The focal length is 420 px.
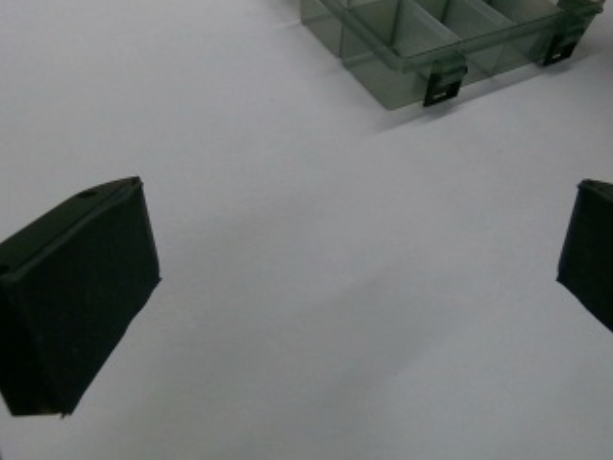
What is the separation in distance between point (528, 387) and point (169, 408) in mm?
148

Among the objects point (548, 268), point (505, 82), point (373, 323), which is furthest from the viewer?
point (505, 82)

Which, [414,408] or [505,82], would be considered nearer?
[414,408]

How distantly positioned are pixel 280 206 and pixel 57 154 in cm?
12.7

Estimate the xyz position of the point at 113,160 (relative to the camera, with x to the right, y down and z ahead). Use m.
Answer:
(-0.106, -0.038, 0.238)

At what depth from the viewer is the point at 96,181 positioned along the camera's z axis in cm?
22.9

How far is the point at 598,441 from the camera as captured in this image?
163 millimetres

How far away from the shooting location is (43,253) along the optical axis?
2.47 inches

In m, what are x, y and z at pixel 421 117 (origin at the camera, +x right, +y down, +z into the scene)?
(0.076, -0.075, 0.274)

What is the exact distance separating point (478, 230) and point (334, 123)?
11.0cm

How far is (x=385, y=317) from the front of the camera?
0.191 m

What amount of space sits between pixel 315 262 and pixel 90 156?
0.459 ft

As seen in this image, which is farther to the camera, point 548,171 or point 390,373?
point 548,171

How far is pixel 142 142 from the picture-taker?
24.8cm

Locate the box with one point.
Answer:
[408,47]

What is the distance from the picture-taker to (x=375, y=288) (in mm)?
199

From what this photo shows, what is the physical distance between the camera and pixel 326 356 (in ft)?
0.589

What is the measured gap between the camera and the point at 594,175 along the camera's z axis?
0.251 metres
